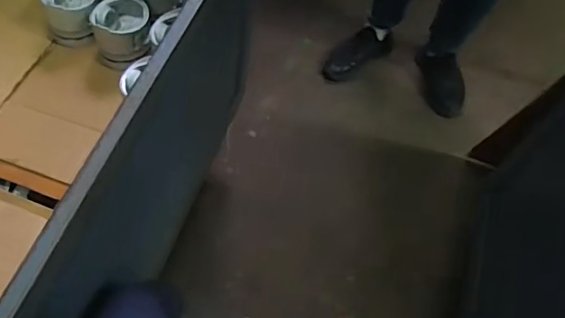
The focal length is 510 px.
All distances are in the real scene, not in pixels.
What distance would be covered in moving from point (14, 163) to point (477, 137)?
1.119 metres

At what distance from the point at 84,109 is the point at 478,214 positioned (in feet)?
2.416

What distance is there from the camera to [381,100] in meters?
1.512

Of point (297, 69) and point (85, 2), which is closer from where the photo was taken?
point (85, 2)

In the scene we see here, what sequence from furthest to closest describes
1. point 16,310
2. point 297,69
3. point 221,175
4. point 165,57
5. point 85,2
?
point 297,69
point 221,175
point 85,2
point 165,57
point 16,310

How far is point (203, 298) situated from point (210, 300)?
1.9cm

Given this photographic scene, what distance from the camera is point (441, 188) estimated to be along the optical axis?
132.0 centimetres

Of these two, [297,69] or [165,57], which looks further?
[297,69]

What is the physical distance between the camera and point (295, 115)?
56.06 inches

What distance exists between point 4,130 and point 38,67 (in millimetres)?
147

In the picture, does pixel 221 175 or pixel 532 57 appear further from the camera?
pixel 532 57

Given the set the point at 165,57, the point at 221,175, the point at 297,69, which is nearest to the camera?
the point at 165,57

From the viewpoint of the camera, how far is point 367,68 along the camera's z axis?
1608 millimetres

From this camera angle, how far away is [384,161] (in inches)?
54.03

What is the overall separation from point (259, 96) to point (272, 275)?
513 mm

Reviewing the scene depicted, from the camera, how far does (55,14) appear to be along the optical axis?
2.911ft

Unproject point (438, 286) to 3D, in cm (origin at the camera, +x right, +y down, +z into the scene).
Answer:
(30.6, 26.3, 110.0)

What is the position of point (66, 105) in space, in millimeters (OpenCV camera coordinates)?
(-377, -94, 833)

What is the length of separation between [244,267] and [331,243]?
224mm

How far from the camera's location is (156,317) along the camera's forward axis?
59.9 centimetres

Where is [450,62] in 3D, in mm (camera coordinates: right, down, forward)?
(449, -264, 1550)

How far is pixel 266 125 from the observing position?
1.377 m

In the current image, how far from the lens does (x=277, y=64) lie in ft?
4.937
